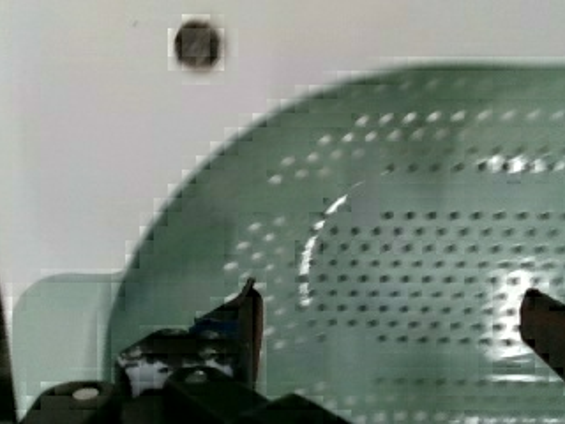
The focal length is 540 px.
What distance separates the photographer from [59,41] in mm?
198

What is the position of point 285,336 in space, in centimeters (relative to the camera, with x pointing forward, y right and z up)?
(21.3, 0.1, -4.9)

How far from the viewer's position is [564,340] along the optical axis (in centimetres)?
14.9

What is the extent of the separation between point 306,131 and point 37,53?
102 millimetres

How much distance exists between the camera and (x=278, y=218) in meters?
0.210

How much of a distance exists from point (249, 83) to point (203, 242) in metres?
0.063

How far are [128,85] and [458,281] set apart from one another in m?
0.145

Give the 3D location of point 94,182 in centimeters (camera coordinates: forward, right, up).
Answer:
(20.7, -7.1, 1.1)

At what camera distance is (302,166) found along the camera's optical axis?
20.8 centimetres

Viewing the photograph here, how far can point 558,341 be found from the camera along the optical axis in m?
0.148

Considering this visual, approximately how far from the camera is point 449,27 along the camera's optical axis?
0.198 m

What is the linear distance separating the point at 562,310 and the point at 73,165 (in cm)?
17.1

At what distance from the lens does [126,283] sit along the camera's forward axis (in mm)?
210

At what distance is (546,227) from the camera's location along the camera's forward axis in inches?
8.23

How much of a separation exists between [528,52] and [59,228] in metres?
0.187

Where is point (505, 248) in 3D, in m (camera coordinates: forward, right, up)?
(0.210, 0.086, -0.014)

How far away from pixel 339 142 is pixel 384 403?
0.336 ft

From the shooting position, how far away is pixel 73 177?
0.206 m
